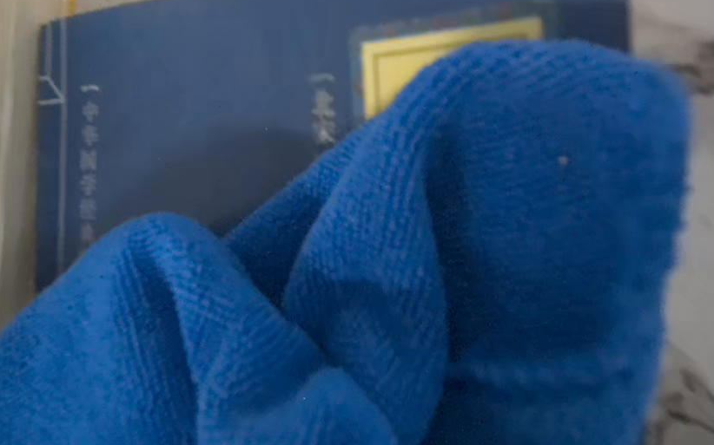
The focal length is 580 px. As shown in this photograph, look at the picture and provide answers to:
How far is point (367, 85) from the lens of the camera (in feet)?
0.336

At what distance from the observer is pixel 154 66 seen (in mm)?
121

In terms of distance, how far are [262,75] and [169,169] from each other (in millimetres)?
28

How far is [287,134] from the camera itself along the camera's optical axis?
4.29 inches

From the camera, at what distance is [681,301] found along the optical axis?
9.7cm

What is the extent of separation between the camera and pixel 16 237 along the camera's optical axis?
13.6 cm

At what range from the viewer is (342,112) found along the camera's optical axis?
0.343 feet

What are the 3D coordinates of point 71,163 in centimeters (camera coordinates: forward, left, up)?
(13.2, 6.7, 1.3)

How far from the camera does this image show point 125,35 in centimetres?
12.4

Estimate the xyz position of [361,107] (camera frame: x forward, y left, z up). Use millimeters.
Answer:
(103, -1, 20)

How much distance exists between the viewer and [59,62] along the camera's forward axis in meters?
0.133

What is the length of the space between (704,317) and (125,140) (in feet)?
0.371

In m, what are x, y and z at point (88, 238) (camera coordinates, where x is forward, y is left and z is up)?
(0.130, 0.062, -0.003)

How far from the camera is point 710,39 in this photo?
93 mm
